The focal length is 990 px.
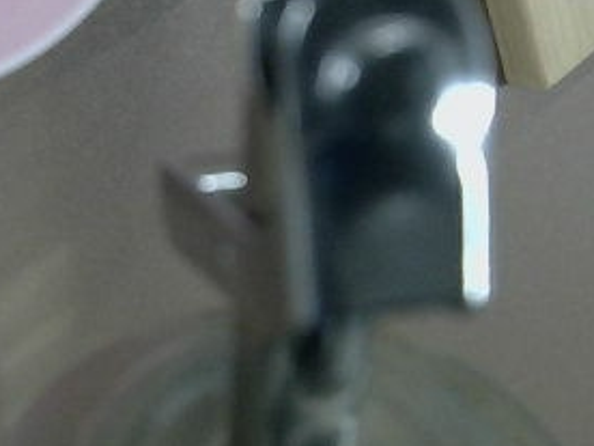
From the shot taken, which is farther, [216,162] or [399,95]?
[216,162]

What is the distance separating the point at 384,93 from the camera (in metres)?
0.102

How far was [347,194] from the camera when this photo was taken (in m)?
0.103

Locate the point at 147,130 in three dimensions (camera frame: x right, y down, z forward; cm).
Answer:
(-4.1, -2.5, 27.0)

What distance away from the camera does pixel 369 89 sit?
101 millimetres

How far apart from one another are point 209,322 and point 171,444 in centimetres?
2.2

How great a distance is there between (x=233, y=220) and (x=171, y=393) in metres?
0.039

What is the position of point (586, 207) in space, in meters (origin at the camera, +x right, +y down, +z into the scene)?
(0.110, -0.006, 0.404)

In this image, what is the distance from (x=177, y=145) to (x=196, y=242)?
14.0cm

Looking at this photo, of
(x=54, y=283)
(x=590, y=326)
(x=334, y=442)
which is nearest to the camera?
(x=334, y=442)

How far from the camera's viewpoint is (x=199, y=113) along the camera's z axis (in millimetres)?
280

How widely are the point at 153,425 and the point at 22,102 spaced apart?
13.0cm

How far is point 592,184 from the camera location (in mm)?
403

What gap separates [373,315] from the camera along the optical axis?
10.7 centimetres

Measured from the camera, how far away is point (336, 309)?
105mm

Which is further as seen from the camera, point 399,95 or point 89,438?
point 89,438

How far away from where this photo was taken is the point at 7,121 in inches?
9.58

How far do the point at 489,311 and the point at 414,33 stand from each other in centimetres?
29.0

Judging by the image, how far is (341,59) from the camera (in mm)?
100

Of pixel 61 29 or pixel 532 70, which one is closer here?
pixel 61 29

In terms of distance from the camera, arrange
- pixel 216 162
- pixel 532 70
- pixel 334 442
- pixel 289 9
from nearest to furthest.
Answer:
pixel 289 9
pixel 334 442
pixel 216 162
pixel 532 70

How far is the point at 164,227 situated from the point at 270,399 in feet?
0.547

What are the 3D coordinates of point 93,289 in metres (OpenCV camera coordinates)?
(-0.056, 0.019, 0.271)
